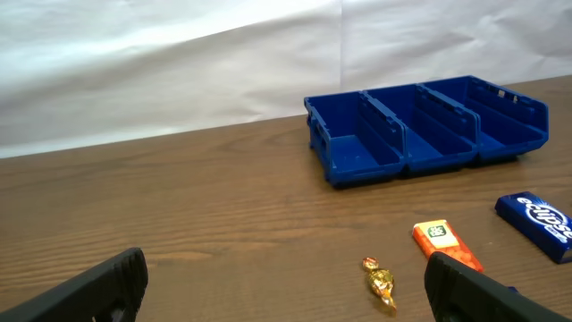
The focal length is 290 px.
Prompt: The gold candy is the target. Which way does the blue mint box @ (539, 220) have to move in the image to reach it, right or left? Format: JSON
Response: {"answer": "left"}

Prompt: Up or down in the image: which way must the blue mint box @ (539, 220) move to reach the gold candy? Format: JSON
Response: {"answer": "down"}

